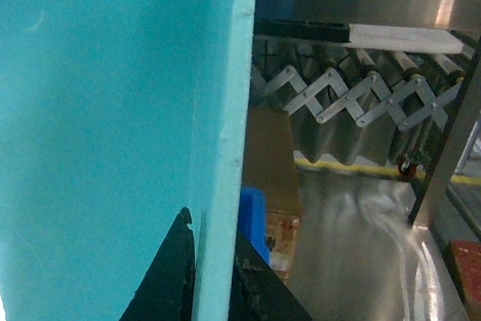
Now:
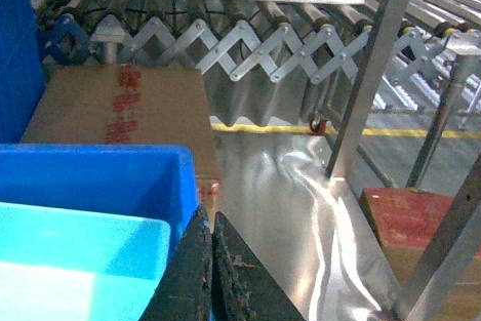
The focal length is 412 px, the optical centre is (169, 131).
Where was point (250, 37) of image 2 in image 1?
[338, 83]
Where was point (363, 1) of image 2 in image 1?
[460, 51]
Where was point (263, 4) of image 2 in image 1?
[353, 51]
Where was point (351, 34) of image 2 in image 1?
[444, 84]
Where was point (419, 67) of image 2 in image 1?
out of view
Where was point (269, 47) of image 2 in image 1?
[356, 94]
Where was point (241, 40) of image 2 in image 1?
[329, 86]
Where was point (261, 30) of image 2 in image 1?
[349, 75]
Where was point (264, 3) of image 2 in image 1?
[354, 50]
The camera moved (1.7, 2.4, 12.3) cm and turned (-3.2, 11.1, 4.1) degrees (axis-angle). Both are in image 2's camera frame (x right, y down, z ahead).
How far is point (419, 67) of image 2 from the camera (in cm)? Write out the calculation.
In image 1: out of view, so can't triangulate
Depth: about 110.6 cm
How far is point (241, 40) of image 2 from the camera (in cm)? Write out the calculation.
In image 1: (329, 86)
Lens distortion: small
Without the rotation = (329, 86) rotated by (3.2, -11.1, -4.1) degrees = (239, 57)
Shift in y = 57 - 40 = 17 px
Pixels from centre = 57 - 131 = -74 px
Depth = (focal length * move down - pixels from centre * move ahead) / shift = (412 * 2.4 - (-74) * 12.3) / 17 = (988.8 - (-910.2)) / 17 = 1899 / 17 = 111.7 cm
